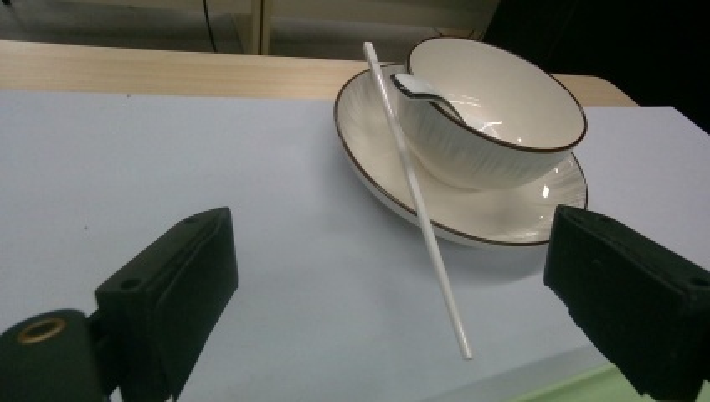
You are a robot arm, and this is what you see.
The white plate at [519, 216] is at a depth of 24.1 centimeters.
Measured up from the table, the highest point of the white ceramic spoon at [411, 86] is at 8.8 centimeters.
